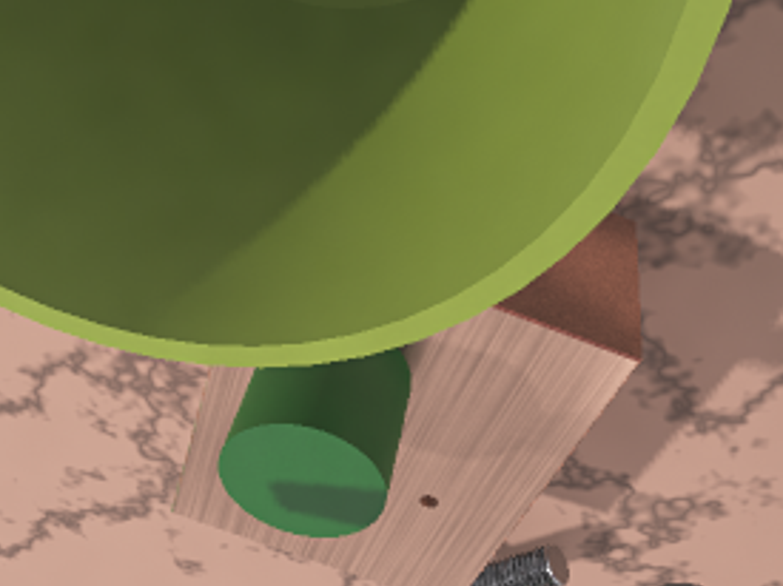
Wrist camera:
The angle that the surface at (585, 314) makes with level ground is 90°.
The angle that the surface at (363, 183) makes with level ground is 87°.
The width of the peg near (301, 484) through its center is 2.9 centimetres.
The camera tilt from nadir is 39°.
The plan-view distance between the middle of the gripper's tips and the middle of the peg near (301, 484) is 1.5 centimetres.
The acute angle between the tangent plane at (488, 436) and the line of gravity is 90°.
